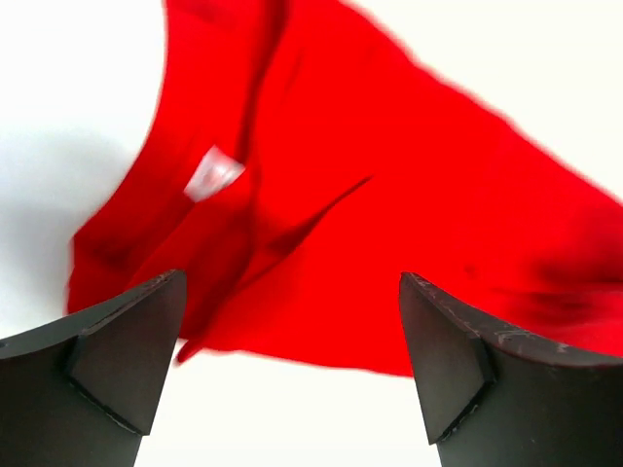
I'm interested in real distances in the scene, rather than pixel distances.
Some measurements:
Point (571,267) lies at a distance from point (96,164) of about 415 millimetres.
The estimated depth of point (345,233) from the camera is 258 millimetres.
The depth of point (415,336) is 128 millimetres.
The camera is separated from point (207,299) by 239 millimetres.
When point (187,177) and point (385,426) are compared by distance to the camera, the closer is point (187,177).
